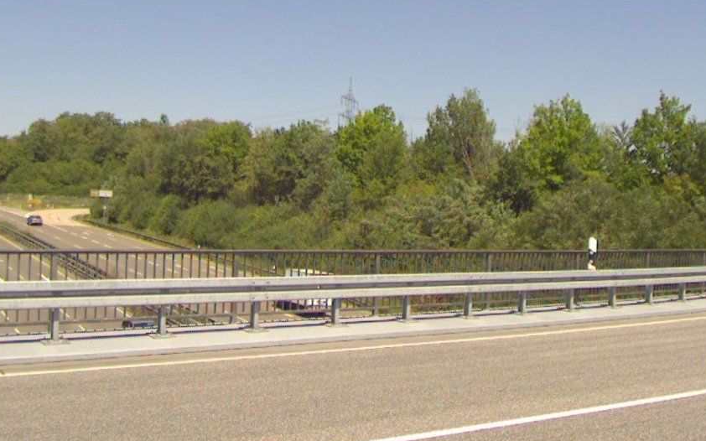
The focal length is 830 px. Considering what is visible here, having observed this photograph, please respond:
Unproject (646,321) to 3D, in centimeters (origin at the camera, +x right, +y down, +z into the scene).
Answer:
(455, 151, 1324)

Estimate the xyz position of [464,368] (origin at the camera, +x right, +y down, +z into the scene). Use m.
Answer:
(1.12, 1.45, 8.51)

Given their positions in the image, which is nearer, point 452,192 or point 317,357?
point 317,357

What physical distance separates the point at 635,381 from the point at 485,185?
59913 mm

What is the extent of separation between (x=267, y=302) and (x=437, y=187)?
63.3 meters

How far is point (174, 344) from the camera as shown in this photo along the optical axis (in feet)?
31.0

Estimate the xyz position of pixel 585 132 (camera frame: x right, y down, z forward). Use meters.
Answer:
(19.98, -7.30, 72.85)

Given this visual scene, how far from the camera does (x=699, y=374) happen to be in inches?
343

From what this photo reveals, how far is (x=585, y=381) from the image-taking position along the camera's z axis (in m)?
8.04

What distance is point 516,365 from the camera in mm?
8846

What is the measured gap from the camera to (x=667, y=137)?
63.3m

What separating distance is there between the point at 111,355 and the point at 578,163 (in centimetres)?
6328

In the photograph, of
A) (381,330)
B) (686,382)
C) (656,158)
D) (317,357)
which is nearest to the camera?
(686,382)

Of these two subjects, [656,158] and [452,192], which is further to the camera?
[452,192]

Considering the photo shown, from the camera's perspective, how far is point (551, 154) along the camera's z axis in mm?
69541

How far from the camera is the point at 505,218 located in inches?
2498

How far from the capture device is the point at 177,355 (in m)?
8.71

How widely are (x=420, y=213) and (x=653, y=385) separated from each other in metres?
66.0

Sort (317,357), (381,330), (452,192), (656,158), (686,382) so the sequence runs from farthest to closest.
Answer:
(452,192) > (656,158) > (381,330) > (317,357) > (686,382)

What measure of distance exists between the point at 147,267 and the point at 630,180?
190 ft

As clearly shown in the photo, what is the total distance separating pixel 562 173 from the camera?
68.3 meters

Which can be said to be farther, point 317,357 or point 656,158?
point 656,158

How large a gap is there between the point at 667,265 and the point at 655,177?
46017 millimetres
